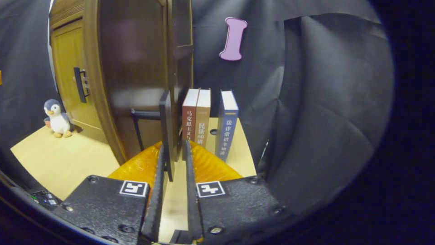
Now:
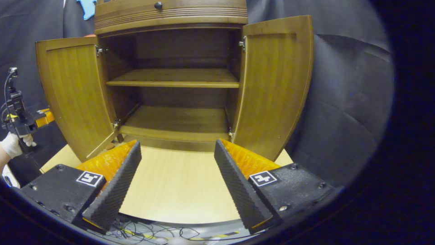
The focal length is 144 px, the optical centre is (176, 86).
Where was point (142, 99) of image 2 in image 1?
hidden
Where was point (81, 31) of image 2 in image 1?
hidden
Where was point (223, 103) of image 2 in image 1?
hidden
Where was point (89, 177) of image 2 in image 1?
on the gripper
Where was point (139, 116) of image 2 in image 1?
hidden
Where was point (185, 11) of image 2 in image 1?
out of view
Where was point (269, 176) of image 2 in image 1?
on the gripper
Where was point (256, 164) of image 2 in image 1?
on the gripper
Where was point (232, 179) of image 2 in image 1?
on the gripper
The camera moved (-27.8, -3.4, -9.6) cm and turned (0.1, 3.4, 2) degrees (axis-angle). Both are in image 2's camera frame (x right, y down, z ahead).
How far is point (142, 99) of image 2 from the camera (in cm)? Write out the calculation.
In image 1: hidden, so can't triangulate
Depth by eye ≈ 95.0 cm
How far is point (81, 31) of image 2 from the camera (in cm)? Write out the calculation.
In image 1: hidden, so can't triangulate
Depth by eye ≈ 84.2 cm
